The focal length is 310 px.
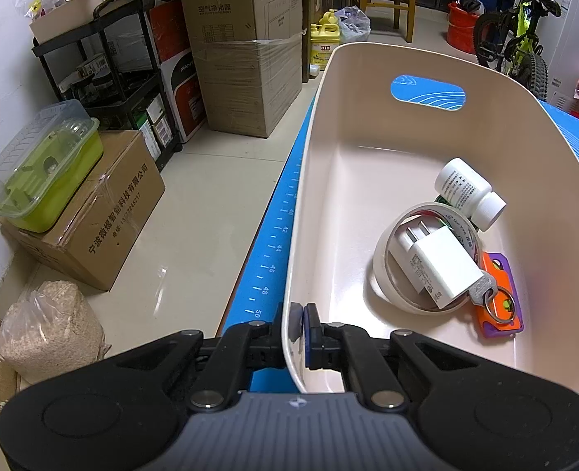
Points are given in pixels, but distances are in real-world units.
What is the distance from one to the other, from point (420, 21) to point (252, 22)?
2.160 m

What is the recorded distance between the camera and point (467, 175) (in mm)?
222

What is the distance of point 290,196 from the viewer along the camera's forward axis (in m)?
0.281

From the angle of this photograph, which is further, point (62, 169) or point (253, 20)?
point (253, 20)

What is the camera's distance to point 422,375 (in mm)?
63

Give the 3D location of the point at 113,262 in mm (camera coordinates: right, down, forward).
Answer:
(-483, 73, 741)

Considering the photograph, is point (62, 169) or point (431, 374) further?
point (62, 169)

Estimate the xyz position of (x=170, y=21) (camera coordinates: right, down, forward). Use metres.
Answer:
(-0.375, -0.662, 0.731)

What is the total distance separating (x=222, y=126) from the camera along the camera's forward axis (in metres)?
1.074

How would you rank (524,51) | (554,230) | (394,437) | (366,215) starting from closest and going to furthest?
(394,437) → (554,230) → (366,215) → (524,51)

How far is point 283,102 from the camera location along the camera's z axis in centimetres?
107.4

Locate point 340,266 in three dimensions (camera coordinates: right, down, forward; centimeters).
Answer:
(4.1, 2.5, 24.4)

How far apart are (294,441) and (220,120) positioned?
114.2 cm

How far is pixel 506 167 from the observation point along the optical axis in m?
0.252

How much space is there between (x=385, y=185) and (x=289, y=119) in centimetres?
92.6

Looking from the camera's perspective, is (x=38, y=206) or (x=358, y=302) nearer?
(x=358, y=302)

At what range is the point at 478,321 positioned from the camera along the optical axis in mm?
196

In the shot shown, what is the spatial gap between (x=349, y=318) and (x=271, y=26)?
2.982ft

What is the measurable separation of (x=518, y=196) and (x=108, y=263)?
869 mm

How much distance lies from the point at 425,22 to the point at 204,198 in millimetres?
2453

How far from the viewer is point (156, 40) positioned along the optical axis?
729 mm

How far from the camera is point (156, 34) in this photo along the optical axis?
718 mm

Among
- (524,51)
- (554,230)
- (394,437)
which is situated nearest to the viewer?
(394,437)
